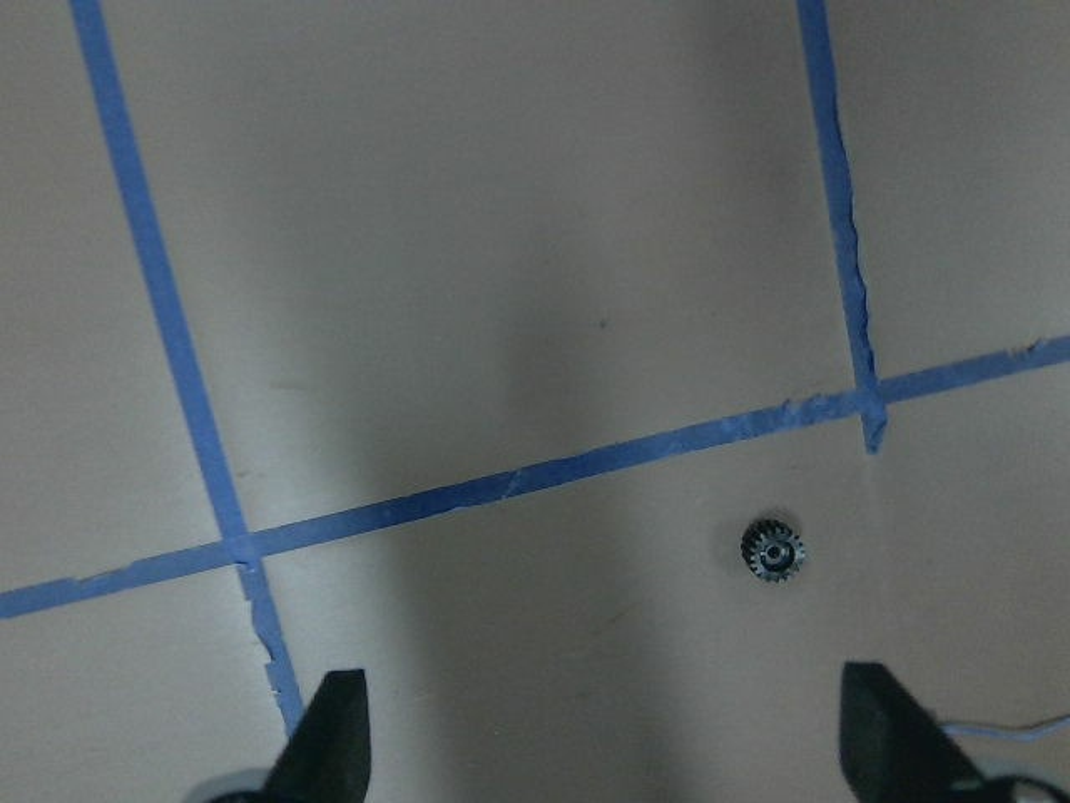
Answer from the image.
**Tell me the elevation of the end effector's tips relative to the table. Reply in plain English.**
The drop is 11.1cm.

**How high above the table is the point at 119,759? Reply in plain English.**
It's 0.0cm up.

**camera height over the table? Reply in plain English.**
The camera is at 25.8cm.

